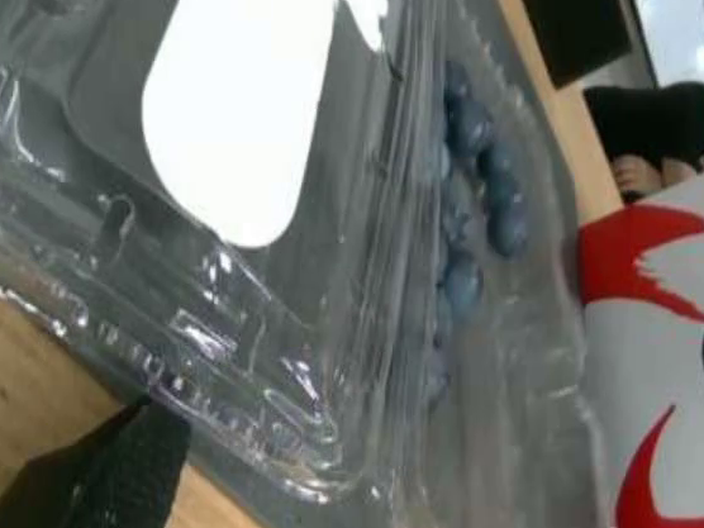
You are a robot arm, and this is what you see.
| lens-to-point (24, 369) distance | 4.0in. |
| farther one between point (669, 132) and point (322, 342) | Point (669, 132). |
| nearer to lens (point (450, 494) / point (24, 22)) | Point (24, 22). |
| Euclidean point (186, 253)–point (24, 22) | 1.7in. |
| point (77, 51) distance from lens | 5.0in. |
